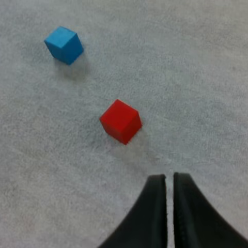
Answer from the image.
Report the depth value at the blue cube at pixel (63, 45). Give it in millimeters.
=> Approximately 512 millimeters.
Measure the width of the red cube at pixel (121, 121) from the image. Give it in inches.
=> Approximately 2.1 inches.
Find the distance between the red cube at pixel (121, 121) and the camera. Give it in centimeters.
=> Approximately 42.1 centimeters.
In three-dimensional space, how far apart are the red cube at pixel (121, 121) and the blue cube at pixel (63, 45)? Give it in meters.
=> Approximately 0.186 meters.
